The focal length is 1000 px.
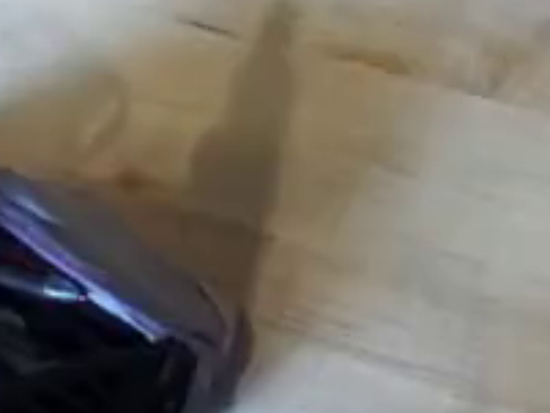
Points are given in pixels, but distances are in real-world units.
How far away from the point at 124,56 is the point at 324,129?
0.372ft

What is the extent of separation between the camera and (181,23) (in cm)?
52.9

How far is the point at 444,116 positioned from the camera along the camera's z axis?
480 millimetres

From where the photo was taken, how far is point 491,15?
0.486 m

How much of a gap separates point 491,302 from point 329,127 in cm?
11.7

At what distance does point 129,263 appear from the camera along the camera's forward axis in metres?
0.436

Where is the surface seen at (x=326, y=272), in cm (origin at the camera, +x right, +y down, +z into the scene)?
(2.5, 3.2, 47.9)

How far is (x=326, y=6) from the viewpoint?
0.509 metres

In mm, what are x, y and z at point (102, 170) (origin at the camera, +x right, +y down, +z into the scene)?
(-85, -17, 522)

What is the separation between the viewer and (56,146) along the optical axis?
532 mm

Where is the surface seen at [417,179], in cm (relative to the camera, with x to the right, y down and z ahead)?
(6.8, -1.3, 47.7)

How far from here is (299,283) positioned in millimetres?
482

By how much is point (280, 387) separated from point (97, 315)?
90mm

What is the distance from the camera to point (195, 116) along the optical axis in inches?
20.28

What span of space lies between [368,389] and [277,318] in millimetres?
56

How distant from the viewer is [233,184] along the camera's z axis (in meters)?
0.502
